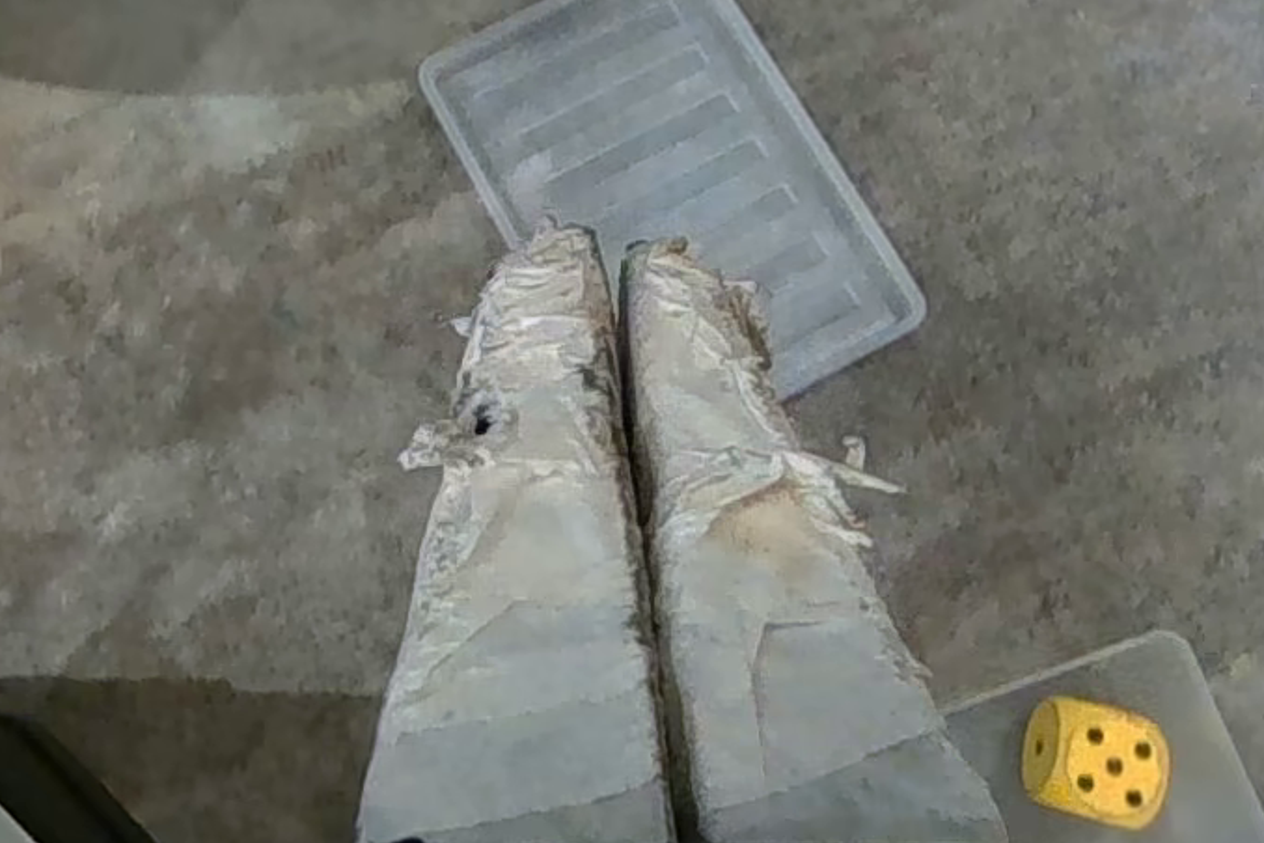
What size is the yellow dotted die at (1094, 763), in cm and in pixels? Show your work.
True size ~ 5.2 cm
Opposite edges: (1080, 816), (1111, 707)
Apparent size = sqrt((1111 - 1080)**2 + (816 - 707)**2) = 113 px
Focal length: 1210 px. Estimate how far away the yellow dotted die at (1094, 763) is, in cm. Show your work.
Depth = focal length * true size / apparent size = 1210 * 5.2 / 113 = 55.7 cm
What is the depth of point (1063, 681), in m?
0.586
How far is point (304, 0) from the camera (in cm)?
73.3
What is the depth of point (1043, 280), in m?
0.662
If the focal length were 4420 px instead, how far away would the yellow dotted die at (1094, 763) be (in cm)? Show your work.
Depth = focal length * true size / apparent size = 4420 * 5.2 / 113 = 203.4 cm
